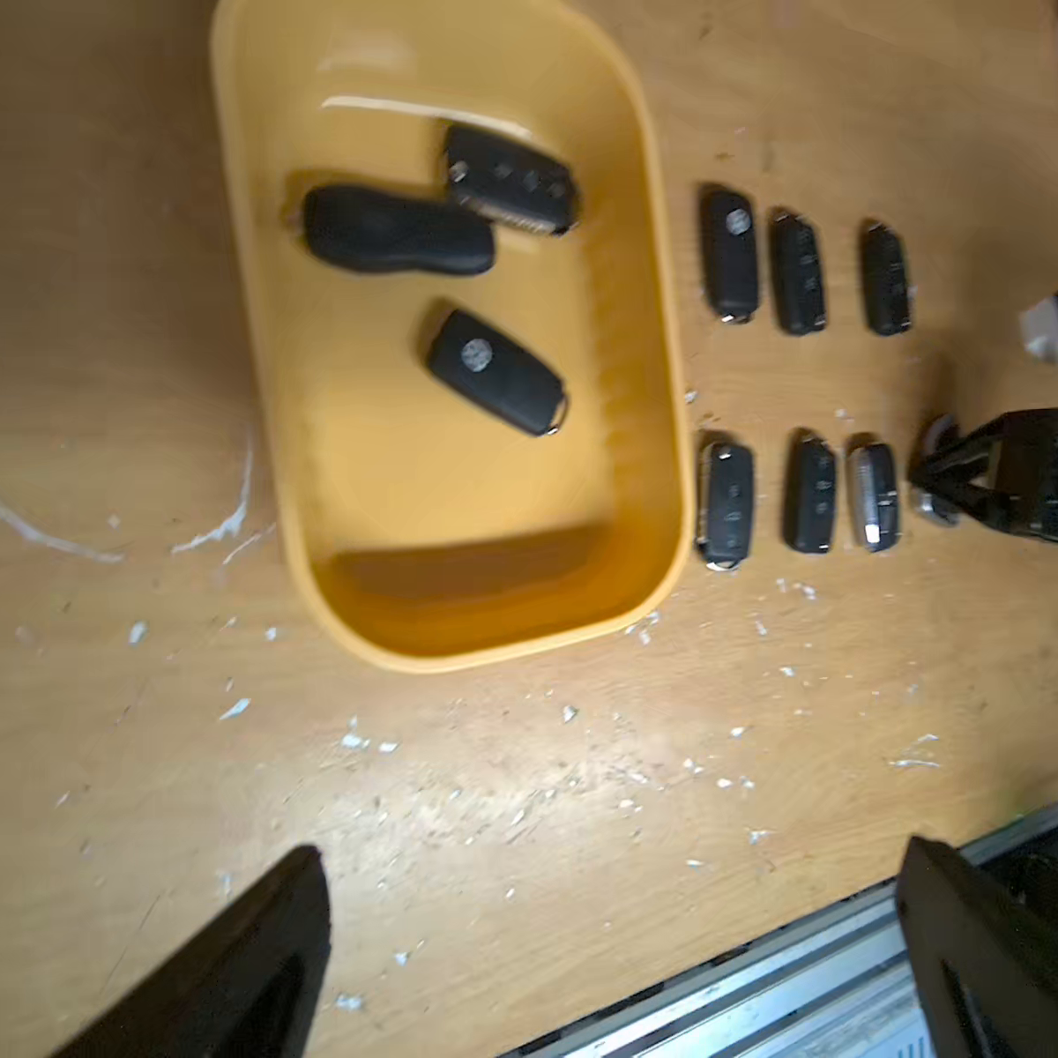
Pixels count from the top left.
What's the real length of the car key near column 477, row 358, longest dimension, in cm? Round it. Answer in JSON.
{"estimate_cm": 7}
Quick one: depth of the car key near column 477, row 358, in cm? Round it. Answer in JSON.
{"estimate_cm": 28}
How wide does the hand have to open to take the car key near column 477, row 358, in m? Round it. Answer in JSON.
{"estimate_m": 0.03}
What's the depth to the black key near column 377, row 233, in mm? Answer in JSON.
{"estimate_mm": 254}
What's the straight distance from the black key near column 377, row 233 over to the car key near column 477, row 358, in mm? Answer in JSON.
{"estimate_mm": 63}
